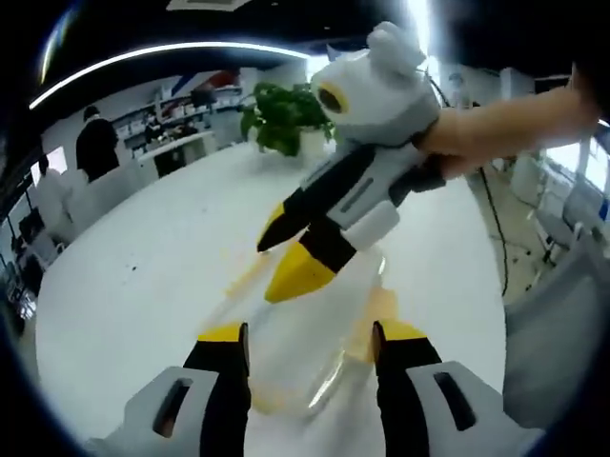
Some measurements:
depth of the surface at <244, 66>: 298.7 cm
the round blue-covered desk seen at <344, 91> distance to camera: not found
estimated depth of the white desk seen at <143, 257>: 31.0 cm
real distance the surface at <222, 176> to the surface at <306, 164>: 29.1 cm
